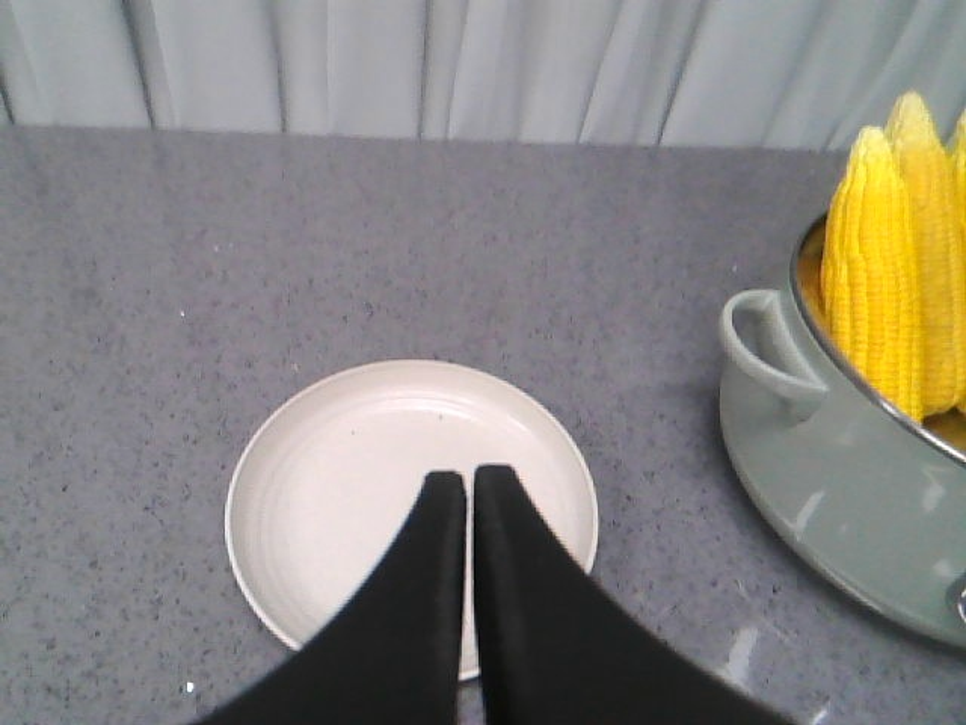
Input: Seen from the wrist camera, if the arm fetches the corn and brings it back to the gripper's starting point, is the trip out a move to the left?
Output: no
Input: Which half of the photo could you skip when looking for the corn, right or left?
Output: left
